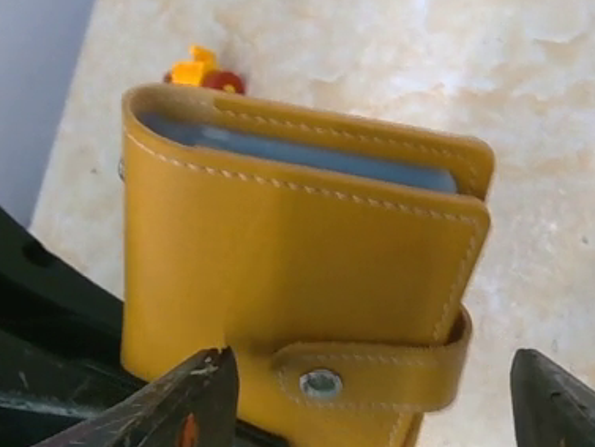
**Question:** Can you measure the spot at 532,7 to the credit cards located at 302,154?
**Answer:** approximately 0.243 m

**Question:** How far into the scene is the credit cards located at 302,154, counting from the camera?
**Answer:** approximately 0.132 m

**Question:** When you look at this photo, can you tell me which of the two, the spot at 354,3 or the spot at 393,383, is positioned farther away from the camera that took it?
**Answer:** the spot at 354,3

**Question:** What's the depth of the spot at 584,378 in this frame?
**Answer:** approximately 0.282 m

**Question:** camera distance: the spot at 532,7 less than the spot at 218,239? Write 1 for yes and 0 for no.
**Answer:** 0

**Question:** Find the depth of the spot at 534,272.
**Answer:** approximately 0.306 m

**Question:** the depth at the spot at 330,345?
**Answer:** approximately 0.147 m

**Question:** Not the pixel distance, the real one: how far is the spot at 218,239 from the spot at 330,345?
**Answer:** approximately 0.034 m

